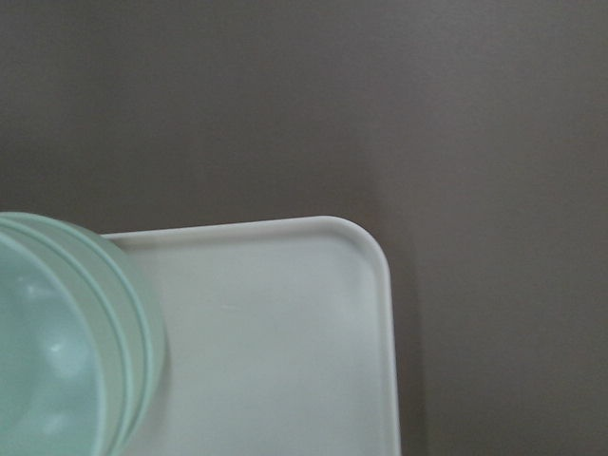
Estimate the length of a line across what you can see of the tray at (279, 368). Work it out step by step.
Real size ≈ 12.8 cm
Edges: (168, 349), (391, 333)
Apparent size = sqrt((391 - 168)^2 + (349 - 333)^2) = 224 px
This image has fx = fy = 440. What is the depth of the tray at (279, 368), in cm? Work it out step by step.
Depth = focal length * real size / apparent size = 440 * 12.8 / 224 = 25.1 cm
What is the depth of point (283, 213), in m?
0.247
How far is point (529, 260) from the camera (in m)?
0.233
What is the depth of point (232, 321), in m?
0.251
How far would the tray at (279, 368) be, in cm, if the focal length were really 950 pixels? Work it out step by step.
Depth = focal length * real size / apparent size = 950 * 12.8 / 224 = 54.3 cm
